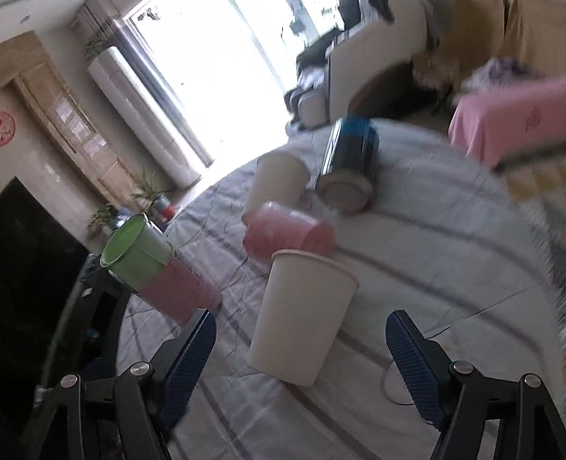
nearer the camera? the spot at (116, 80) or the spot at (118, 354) Pretty sure it's the spot at (118, 354).
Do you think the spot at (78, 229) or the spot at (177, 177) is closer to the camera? Pretty sure it's the spot at (78, 229).
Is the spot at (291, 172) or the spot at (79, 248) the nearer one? The spot at (291, 172), I think.
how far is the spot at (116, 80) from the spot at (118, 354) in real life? ~2.50 metres
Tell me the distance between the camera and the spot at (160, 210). The depth is 2.23 metres.
